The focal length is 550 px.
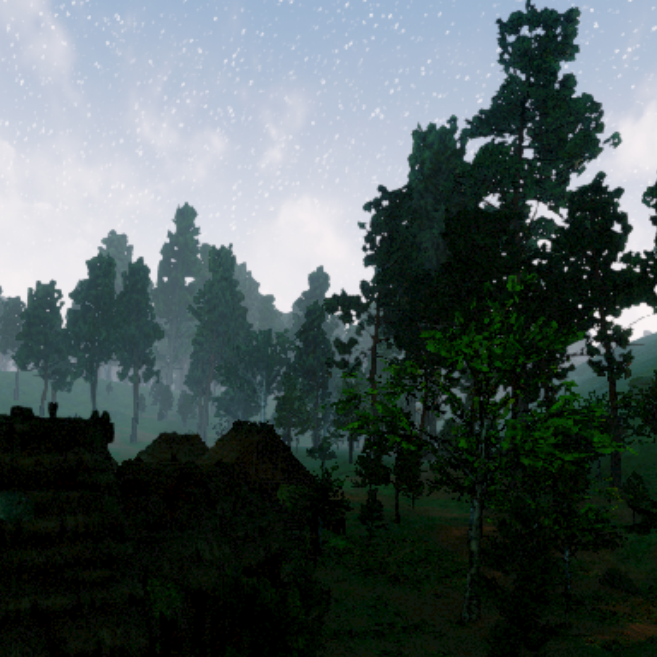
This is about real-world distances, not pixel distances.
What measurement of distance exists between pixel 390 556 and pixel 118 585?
24567 millimetres

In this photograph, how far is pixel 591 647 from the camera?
67.1 feet

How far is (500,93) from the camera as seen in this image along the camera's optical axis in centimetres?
8487

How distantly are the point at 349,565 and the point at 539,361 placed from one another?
3623 cm

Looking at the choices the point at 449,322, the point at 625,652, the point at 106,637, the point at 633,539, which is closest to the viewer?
the point at 106,637

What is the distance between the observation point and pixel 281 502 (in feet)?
134

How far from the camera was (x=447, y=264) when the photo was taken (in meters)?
60.6

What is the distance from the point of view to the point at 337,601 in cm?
2418

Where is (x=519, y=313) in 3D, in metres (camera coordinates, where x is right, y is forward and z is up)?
(18.70, 58.47, 0.86)

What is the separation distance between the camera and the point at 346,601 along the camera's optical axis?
2446 centimetres

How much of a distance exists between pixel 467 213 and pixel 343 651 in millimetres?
51457

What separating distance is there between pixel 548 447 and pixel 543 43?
253ft

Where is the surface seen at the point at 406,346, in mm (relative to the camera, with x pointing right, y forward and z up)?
(9245, 69787, -2773)

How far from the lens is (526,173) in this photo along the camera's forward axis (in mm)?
79784

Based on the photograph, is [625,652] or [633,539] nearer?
[625,652]

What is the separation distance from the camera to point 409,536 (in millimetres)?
36485

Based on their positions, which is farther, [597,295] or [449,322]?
[449,322]

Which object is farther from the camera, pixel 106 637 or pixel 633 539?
pixel 633 539

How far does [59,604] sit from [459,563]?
90.1 feet

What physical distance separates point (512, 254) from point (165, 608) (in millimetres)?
55365

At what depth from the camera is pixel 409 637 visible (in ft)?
69.6

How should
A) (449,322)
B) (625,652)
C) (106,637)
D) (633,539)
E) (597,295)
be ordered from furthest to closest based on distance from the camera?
(449,322), (597,295), (633,539), (625,652), (106,637)

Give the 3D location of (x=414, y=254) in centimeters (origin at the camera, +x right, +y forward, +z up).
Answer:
(1006, 7088, 839)
